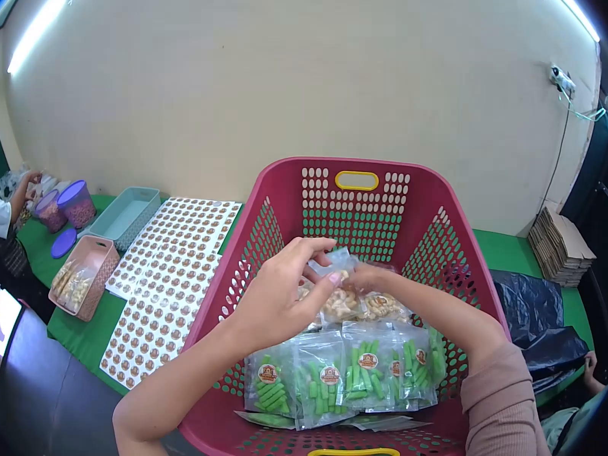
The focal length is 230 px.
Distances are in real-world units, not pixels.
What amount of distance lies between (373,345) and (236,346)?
299mm

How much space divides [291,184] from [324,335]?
0.335 meters

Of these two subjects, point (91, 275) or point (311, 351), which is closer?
point (311, 351)

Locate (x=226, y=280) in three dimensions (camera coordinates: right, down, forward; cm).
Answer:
(-11.0, 7.6, 31.5)

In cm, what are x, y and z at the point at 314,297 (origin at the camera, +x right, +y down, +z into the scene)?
(0.9, 5.9, 19.0)

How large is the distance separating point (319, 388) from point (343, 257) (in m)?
0.300

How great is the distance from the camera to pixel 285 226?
571 millimetres

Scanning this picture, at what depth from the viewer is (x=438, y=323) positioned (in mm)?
260

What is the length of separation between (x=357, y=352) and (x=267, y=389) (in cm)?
16.6

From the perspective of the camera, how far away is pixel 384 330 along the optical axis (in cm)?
40.2

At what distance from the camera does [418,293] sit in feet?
0.999

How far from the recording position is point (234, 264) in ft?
1.129

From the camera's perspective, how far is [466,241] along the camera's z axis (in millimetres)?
356

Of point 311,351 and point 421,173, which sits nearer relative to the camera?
point 311,351

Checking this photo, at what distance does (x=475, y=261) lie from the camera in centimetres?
31.8

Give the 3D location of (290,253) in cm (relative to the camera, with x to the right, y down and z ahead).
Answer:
(-1.2, 2.2, 20.2)

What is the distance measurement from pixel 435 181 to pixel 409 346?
0.345 metres

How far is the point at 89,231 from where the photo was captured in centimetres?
64.7

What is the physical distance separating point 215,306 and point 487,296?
40.4 cm

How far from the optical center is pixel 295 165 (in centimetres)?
51.8
